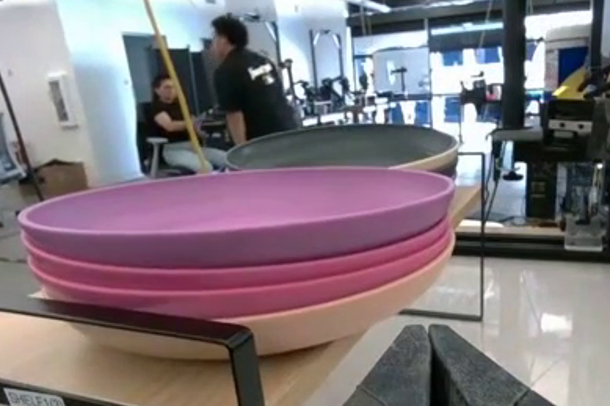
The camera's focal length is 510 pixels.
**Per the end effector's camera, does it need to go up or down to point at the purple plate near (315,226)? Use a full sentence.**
In image space, the end effector points at the purple plate near (315,226) after moving up.

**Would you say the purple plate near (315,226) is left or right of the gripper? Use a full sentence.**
The purple plate near (315,226) is positioned to the gripper's left.

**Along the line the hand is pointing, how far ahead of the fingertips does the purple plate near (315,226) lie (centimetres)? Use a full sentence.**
In the pointing direction, the distance still to close between the jaws and the purple plate near (315,226) is 6.6 cm.

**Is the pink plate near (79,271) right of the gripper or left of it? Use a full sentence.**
In this image, the pink plate near (79,271) sits on the gripper's left.

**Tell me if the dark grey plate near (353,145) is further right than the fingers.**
no

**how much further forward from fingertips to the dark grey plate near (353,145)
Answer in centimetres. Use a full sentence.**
The axial distance from the jaws to the dark grey plate near (353,145) is 40.9 cm.

